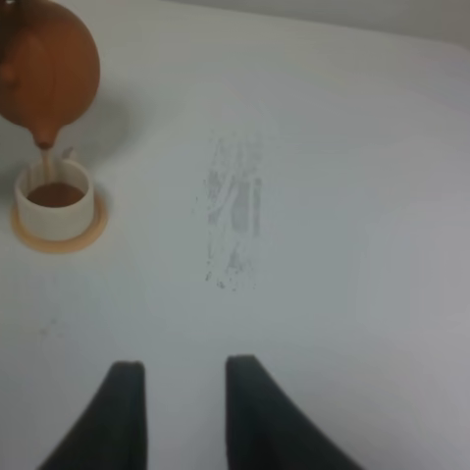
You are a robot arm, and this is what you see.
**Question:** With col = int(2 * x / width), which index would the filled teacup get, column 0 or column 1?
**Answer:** column 0

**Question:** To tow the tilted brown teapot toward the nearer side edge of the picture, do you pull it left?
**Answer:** yes

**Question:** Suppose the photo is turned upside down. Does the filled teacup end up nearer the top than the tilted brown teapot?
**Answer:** yes

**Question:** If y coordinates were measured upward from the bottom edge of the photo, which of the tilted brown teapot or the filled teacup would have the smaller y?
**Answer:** the filled teacup

